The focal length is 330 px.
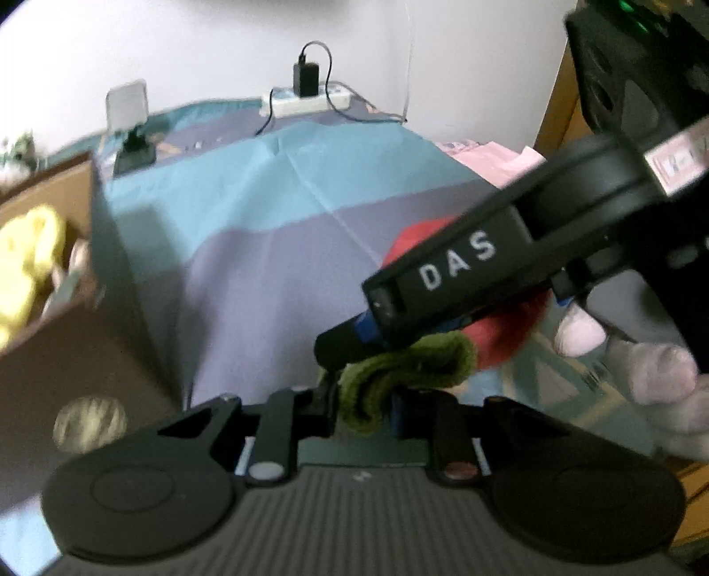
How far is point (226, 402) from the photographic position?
0.295 feet

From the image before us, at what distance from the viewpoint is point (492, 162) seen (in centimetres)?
70.7

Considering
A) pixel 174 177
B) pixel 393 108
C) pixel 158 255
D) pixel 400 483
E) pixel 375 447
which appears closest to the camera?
pixel 400 483

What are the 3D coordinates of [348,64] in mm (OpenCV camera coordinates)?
(-39, -503, 593)

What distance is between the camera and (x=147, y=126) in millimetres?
446

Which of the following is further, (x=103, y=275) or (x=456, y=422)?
(x=103, y=275)

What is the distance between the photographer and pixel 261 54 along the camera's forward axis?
1.592 feet

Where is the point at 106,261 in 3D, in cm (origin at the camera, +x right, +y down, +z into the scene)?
(-13.5, -1.7, 13.2)

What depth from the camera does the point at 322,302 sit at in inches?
9.68

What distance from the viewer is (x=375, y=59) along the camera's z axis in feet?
2.011

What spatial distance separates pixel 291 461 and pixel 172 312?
7.98 inches

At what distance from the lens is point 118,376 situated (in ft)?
0.374

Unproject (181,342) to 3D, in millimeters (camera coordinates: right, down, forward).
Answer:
(-127, 33, 201)

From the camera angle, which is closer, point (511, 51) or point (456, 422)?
point (456, 422)

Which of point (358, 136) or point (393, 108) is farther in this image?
point (393, 108)

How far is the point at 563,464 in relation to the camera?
5.5 centimetres

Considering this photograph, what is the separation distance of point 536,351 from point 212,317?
248 mm

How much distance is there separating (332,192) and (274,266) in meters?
0.133

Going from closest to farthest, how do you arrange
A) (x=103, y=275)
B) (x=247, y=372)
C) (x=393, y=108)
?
(x=103, y=275)
(x=247, y=372)
(x=393, y=108)

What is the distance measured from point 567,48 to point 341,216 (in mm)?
1335

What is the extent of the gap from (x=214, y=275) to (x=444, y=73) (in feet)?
2.730

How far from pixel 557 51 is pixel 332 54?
3.181ft

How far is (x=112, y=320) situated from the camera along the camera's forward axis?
0.333 ft
